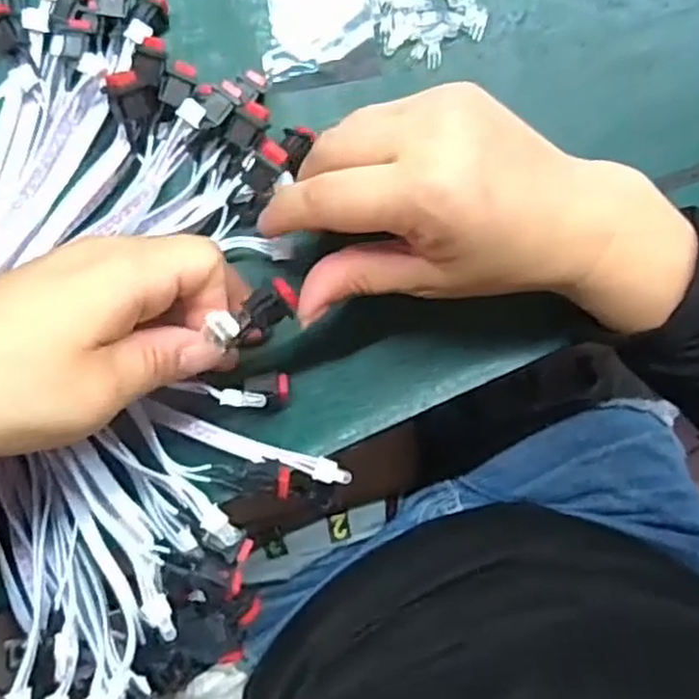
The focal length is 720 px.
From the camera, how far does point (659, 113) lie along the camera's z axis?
1.079 ft

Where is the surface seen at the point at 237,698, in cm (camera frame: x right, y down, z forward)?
(-6.2, 19.0, 42.5)

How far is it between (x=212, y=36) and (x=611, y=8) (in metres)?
0.186

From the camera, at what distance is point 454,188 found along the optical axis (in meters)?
0.231

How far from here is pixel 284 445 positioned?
1.061ft

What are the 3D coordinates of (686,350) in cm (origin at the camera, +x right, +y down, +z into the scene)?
(12.9, -0.2, 27.8)

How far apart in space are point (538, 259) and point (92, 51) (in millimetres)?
199

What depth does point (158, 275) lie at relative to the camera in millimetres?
244

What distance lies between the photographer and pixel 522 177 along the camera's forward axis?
0.247 metres

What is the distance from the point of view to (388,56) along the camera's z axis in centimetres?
31.7

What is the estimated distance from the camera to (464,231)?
0.784 feet

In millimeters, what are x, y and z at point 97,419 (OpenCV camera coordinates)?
(-79, 20, 229)

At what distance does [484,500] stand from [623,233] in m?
0.213

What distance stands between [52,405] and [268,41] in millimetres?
188

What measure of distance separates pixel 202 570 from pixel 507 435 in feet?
0.716

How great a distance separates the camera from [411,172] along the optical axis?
9.14 inches

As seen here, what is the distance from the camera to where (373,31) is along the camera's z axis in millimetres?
314
